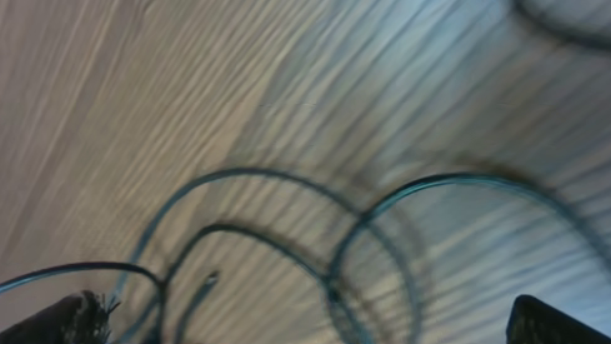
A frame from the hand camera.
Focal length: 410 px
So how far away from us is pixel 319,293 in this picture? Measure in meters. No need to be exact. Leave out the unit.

0.23

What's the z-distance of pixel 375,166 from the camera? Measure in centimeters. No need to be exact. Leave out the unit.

20

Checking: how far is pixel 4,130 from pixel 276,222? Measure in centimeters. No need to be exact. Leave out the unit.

24

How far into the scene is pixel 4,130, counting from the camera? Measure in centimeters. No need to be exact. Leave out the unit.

32

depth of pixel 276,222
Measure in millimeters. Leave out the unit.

233

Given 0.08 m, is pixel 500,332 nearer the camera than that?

No.

